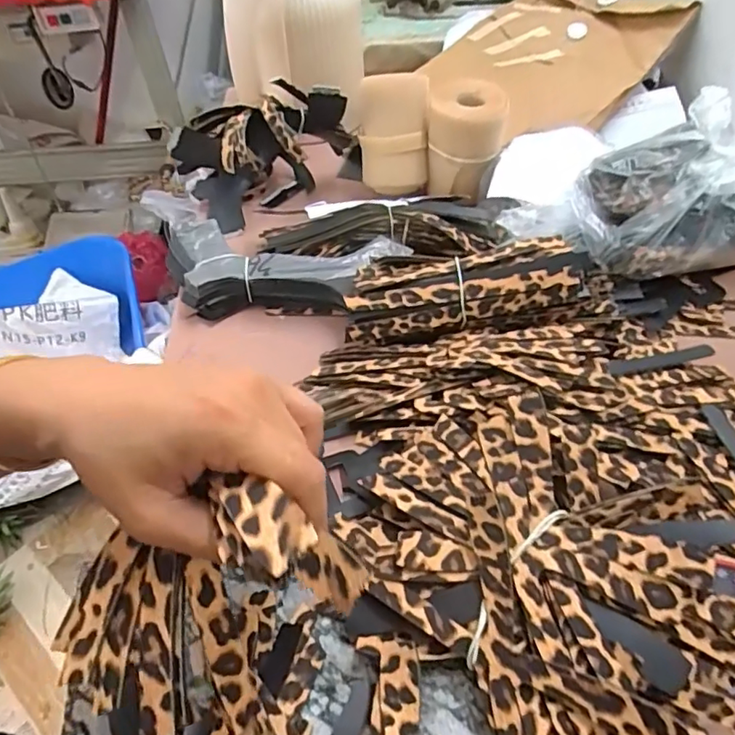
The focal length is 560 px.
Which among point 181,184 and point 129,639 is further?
point 181,184

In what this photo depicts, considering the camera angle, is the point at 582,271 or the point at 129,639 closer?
the point at 129,639

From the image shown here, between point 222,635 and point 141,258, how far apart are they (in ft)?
4.775

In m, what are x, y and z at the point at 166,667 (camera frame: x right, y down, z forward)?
(-0.075, 0.112, 0.209)

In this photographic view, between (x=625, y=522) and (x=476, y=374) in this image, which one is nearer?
(x=625, y=522)

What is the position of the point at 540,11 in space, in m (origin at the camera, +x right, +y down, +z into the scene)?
(0.231, -0.475, 0.745)

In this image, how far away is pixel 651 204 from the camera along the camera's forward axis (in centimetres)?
45.2

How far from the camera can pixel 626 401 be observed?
389 millimetres

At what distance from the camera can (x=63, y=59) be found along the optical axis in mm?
1350

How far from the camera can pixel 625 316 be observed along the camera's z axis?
47.1 cm

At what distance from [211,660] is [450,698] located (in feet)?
0.453

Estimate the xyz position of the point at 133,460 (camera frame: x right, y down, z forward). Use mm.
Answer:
(-83, 33, 198)

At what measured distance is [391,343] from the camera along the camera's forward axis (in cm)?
44.3

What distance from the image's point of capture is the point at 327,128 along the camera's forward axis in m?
0.573

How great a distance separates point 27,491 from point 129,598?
36.43 inches

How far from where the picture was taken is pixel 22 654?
0.953 meters

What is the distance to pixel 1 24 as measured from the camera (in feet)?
3.965

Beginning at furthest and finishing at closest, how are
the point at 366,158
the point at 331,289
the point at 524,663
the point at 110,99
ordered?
the point at 110,99, the point at 366,158, the point at 331,289, the point at 524,663

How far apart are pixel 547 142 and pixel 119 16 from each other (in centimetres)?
129.9

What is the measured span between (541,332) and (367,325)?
13.1 cm

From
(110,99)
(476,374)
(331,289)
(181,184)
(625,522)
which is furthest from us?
(110,99)

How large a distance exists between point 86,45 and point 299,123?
111.0 cm

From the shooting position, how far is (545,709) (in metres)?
0.265
